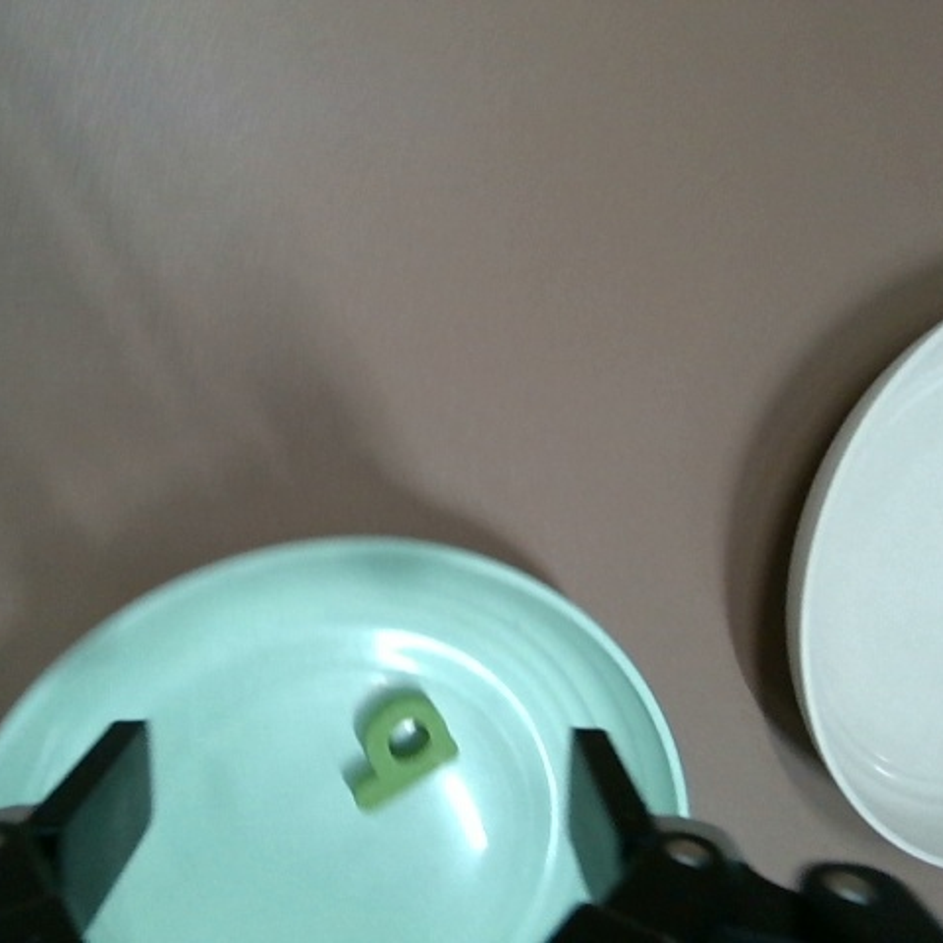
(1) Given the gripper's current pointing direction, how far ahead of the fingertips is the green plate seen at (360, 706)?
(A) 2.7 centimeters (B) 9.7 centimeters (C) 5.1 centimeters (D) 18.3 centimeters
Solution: C
